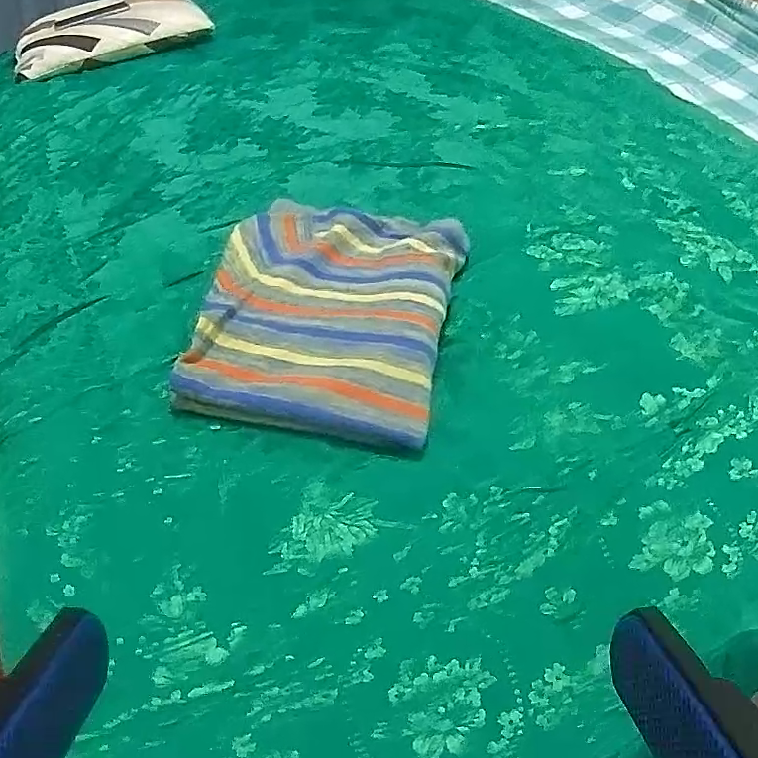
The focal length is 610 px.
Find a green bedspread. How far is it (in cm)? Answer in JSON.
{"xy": [702, 385], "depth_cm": 45.7}
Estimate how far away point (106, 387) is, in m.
0.453
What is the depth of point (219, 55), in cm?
90.6
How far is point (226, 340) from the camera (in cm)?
45.3
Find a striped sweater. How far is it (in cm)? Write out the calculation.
Position in the image: (322, 318)
Edges: (207, 296), (438, 337)
Size in pixels = sqrt((438 - 207)**2 + (337 - 296)**2) = 235 px
Real size ~ 18.6 cm
Depth = focal length * real size / size in pixels = 610 * 18.6 / 235 = 48.3 cm
